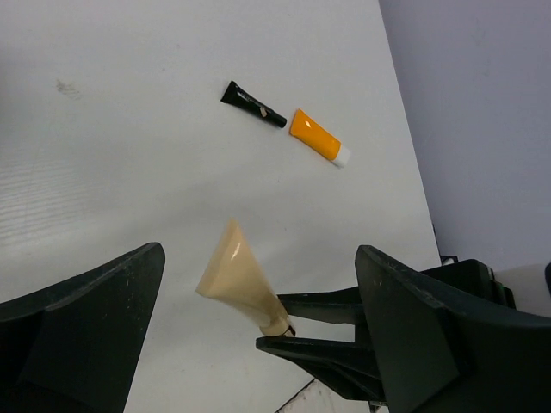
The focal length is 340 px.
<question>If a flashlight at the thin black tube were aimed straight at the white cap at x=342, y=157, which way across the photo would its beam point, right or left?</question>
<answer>right</answer>
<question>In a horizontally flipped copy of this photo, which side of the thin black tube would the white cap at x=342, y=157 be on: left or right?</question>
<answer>left</answer>
